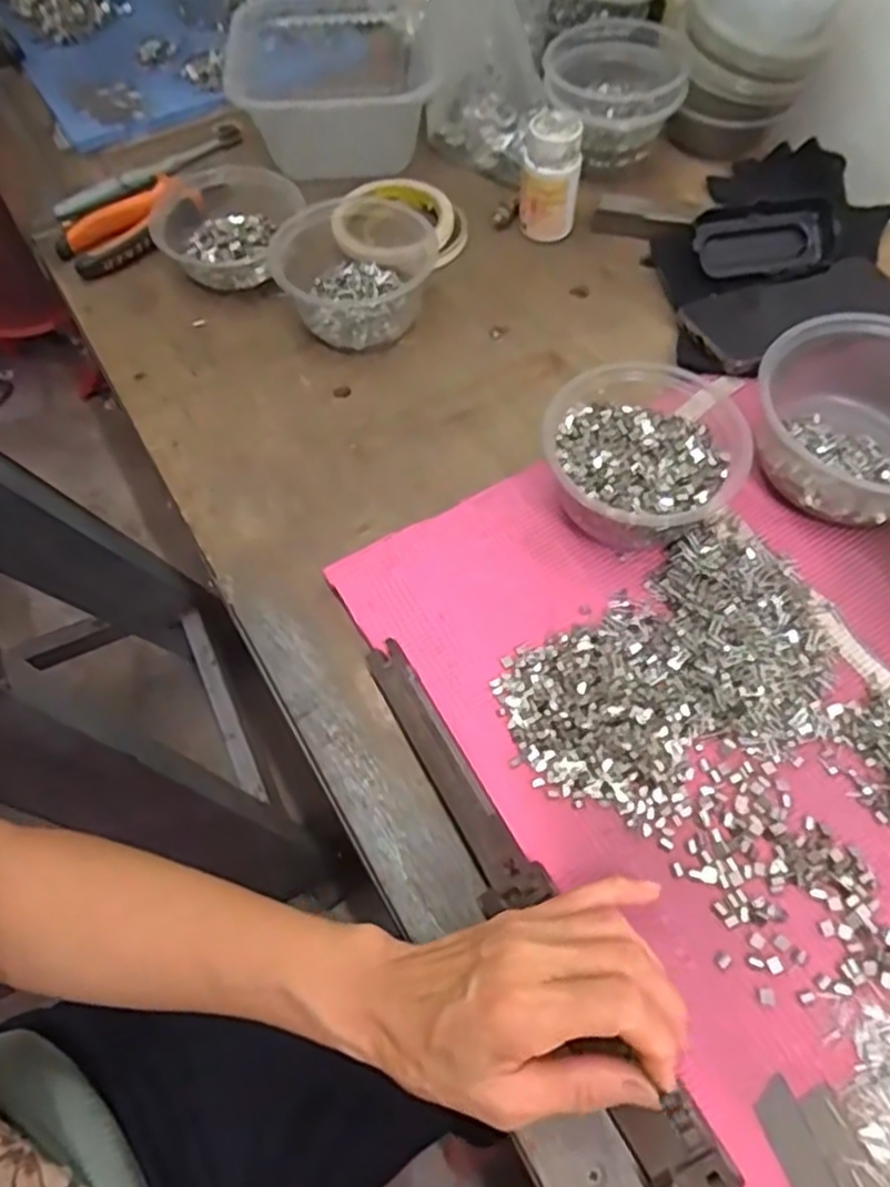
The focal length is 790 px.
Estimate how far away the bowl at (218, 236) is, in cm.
61.9
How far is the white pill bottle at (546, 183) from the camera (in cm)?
61.8
